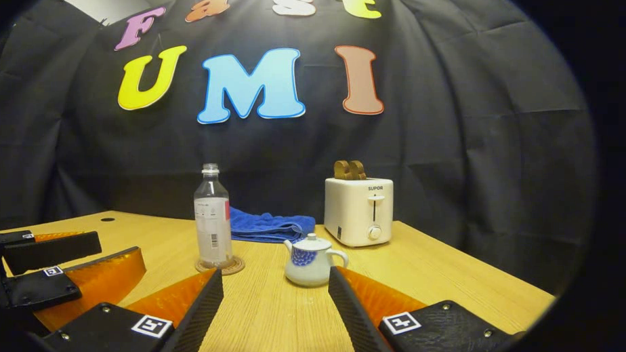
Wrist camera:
[request] Tell me how far it is between the surface at (399, 199) and the surface at (393, 239). Report lengths in cm. Reply in plain English.
[reply] Estimated: 24.8 centimetres.
[request] Determine whether the bottle or the surface at (160, 223) is closer to the camera. Reply in plain English.
[reply] The bottle, I think.
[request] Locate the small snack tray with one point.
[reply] This photo doesn't show any small snack tray.
[request] Which one is more in the foreground, the surface at (330, 194) or the surface at (209, 202)? Reply in plain English.
[reply] Should be the surface at (209, 202).
